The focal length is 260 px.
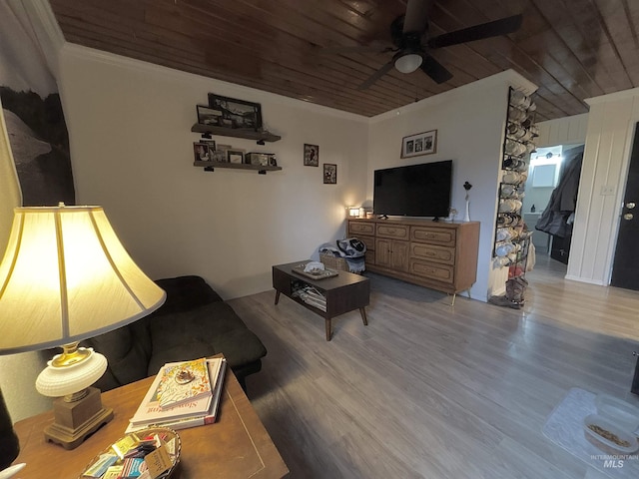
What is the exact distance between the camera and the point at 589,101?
10.6 feet

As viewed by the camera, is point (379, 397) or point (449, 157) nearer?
point (379, 397)

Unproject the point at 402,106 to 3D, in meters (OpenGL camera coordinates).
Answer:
(1.12, 1.78, -3.52)

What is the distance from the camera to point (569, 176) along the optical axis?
4.02m

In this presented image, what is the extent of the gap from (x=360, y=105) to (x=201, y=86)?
195 cm

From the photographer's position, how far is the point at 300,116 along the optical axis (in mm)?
3338

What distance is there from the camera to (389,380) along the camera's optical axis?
66.1 inches

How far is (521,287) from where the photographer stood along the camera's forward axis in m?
2.74

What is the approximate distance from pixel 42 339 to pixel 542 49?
3.35 meters

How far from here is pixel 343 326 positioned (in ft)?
7.70

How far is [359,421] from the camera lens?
1378 mm

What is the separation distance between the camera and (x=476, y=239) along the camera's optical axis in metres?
2.90

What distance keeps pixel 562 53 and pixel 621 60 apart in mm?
653

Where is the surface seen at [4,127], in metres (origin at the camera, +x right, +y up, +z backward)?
(-0.91, 0.33, -0.77)

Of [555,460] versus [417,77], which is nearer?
[555,460]

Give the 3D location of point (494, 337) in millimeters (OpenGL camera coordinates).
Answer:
(1432, -804, -2152)

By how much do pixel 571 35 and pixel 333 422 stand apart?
10.2 ft

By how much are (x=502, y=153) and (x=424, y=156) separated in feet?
2.84

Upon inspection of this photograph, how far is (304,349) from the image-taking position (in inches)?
79.4

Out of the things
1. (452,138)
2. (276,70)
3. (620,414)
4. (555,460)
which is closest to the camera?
(555,460)

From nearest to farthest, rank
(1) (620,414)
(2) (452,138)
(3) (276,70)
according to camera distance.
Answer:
(1) (620,414), (3) (276,70), (2) (452,138)

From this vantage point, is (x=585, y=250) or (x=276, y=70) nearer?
(x=276, y=70)

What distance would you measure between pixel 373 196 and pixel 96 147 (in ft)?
10.3
